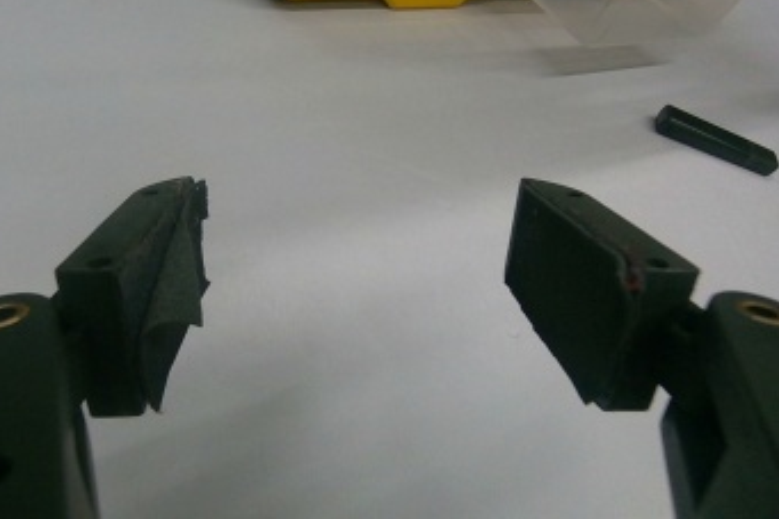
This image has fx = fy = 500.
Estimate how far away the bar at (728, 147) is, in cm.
25.4
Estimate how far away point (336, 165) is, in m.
0.191
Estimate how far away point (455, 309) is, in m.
0.160
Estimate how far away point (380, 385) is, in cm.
13.8
